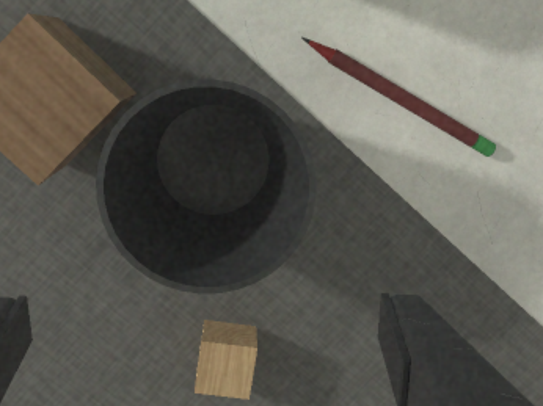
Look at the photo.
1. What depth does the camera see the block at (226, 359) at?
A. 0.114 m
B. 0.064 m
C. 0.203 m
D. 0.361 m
D. 0.361 m
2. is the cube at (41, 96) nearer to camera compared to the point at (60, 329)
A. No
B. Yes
B. Yes
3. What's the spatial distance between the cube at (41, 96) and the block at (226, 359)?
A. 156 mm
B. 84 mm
A. 156 mm
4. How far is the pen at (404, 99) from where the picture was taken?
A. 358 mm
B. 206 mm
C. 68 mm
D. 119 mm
A. 358 mm
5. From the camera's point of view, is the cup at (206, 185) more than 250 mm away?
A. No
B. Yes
B. Yes
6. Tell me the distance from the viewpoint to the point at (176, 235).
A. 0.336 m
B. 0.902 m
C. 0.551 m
A. 0.336 m
